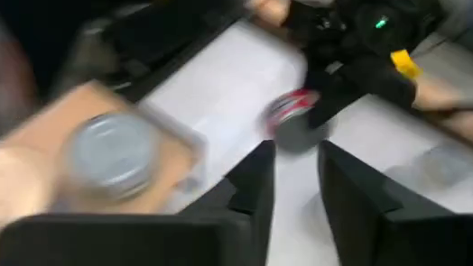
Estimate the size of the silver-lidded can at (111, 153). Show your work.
Actual size ≈ 8.6 cm
Edge pixels: (71, 143), (154, 165)
Size in the image = sqrt((154 - 71)^2 + (165 - 143)^2) = 86 px
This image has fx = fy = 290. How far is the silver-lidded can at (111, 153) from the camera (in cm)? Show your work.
Distance = focal length * actual size / size in the image = 290 * 8.6 / 86 = 29.0 cm
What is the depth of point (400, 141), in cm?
69.1
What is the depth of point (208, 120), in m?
0.60
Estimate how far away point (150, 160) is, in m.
0.31
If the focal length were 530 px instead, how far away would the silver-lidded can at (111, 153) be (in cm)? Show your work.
Distance = focal length * actual size / size in the image = 530 * 8.6 / 86 = 53.0 cm
